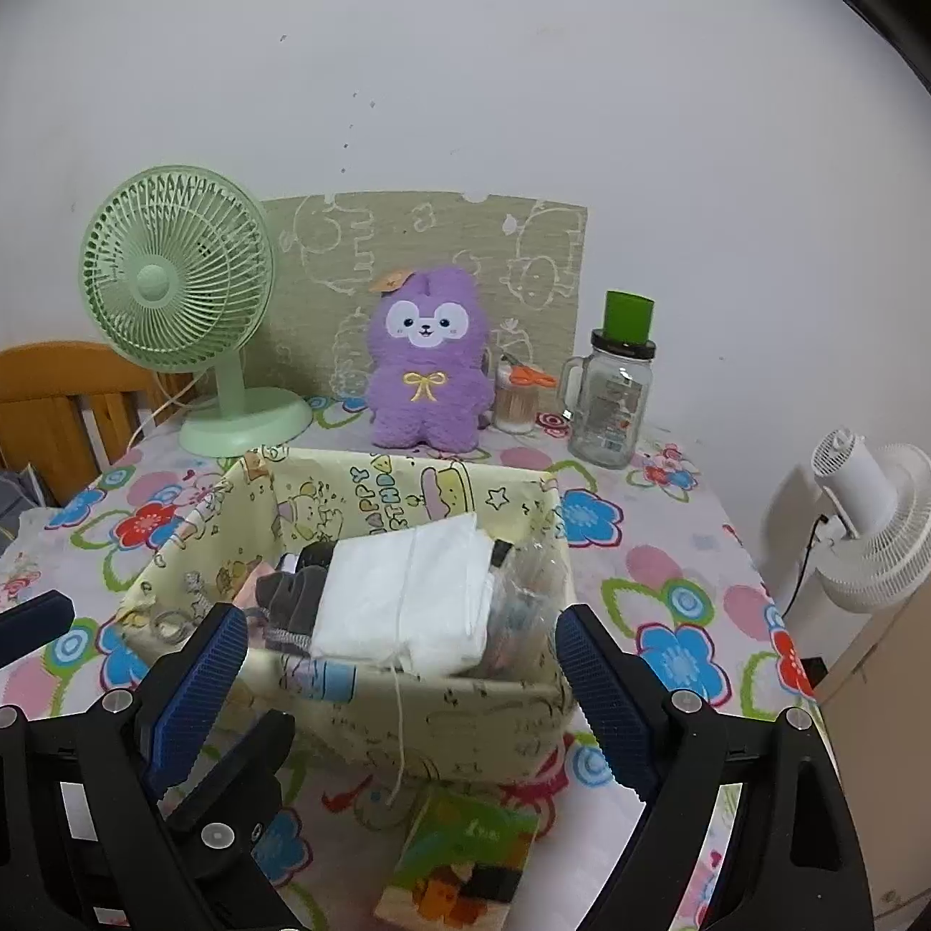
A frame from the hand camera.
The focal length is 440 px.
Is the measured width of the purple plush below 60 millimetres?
no
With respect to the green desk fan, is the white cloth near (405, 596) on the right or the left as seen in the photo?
right
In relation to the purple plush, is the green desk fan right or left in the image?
left
